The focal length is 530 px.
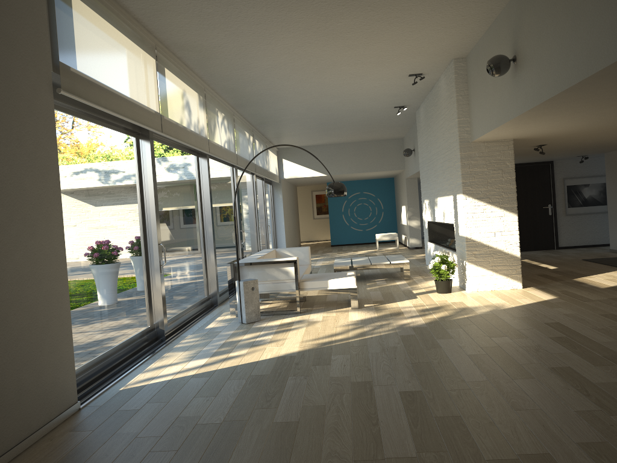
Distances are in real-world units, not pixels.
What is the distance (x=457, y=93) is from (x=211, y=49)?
3.19 meters

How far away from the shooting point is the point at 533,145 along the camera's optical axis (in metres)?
8.00

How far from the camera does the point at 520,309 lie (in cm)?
566

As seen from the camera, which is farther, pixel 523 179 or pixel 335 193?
pixel 523 179

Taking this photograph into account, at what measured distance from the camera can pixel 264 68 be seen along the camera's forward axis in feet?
22.2

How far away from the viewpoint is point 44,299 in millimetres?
3190

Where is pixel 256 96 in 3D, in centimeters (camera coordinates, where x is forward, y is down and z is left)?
(829, -199, 80)

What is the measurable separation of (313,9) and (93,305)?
10.6 ft

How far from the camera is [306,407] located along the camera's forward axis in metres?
3.24

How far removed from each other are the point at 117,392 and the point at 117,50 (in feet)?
8.95

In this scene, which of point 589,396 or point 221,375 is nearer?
point 589,396

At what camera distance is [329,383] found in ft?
12.1

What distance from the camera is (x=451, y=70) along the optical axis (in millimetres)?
7124

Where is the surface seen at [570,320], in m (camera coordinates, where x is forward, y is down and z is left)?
(5.01, 0.90, -2.46)

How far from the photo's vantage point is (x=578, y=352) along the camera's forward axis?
396 cm

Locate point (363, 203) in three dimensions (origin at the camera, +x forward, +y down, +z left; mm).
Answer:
(18172, -719, -1855)

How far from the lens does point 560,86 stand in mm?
4054

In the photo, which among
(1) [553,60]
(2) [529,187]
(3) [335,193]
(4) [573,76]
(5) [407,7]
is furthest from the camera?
(2) [529,187]

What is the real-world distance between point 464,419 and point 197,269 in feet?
15.2

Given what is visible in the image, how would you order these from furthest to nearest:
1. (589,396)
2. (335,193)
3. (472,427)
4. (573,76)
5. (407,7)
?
(335,193)
(407,7)
(573,76)
(589,396)
(472,427)

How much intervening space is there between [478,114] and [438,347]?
10.8 feet

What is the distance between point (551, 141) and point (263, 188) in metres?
6.97

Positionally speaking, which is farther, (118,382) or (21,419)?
(118,382)
